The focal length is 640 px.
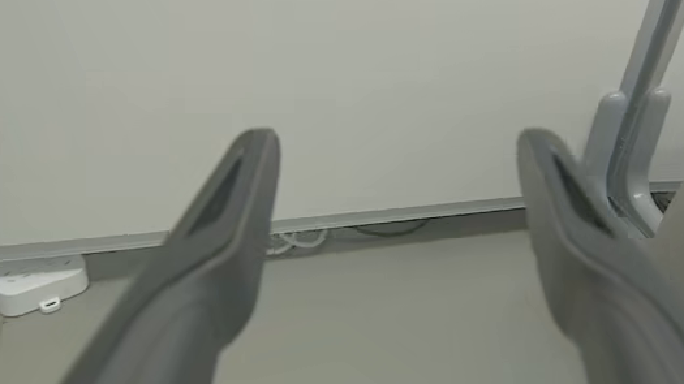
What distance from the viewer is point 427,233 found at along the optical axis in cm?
91.6

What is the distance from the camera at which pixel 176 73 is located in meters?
0.64

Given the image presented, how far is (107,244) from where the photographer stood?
74.4cm

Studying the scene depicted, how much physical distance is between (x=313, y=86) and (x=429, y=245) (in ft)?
1.06

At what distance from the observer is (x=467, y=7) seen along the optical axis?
66.5 cm

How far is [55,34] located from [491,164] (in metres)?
0.52

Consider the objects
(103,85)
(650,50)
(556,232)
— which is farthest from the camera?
(650,50)

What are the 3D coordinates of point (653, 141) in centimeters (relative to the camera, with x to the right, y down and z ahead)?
(44.0, -7.0, 85.9)

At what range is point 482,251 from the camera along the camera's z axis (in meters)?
0.89

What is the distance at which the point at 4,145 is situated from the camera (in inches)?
25.39

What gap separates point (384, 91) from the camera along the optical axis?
70.7 centimetres

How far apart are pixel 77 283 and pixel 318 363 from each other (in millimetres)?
289

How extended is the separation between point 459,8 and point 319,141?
0.21m

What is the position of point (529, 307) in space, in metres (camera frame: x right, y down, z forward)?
(0.235, 0.145, 0.806)

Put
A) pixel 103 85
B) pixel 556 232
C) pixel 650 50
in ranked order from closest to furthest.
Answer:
1. pixel 556 232
2. pixel 103 85
3. pixel 650 50

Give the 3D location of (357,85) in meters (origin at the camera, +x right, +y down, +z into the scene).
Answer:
(0.016, -0.118, 0.693)

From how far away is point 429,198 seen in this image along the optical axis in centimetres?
82.1

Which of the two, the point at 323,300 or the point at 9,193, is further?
the point at 323,300

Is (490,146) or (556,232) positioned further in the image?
(490,146)

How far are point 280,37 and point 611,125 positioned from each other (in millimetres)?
463

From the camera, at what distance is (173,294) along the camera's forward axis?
7.9cm
